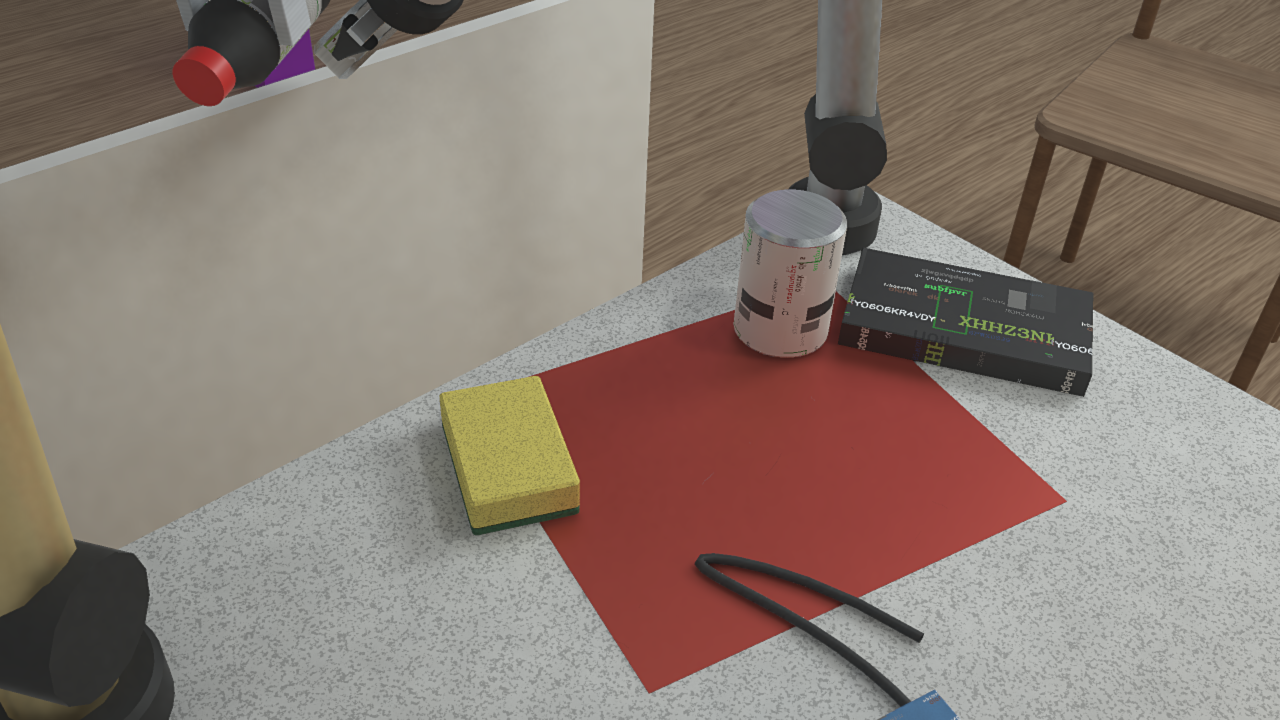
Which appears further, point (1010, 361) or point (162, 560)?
point (1010, 361)

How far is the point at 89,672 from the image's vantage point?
0.576 metres

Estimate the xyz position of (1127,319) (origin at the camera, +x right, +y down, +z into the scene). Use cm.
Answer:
(88.7, -7.4, 214.2)

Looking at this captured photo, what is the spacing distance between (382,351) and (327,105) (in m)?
0.291

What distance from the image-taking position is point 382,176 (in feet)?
3.629

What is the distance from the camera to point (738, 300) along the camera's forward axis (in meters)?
0.900

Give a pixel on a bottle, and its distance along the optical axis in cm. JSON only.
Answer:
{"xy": [231, 48], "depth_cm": 64.7}

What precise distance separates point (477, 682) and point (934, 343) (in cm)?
43.0

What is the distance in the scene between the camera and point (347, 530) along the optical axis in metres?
0.757

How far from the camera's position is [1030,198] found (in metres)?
1.825

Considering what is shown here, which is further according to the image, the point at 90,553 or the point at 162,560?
the point at 162,560

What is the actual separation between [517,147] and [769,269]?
1.457 ft

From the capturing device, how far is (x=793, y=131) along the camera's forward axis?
2628 mm

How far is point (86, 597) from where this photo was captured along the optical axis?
1.842 ft

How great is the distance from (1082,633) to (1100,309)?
1580 mm

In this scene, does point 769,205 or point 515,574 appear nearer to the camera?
point 515,574

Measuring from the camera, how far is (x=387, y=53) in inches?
41.38

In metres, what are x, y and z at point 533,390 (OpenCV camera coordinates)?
(-0.074, 0.021, 0.819)
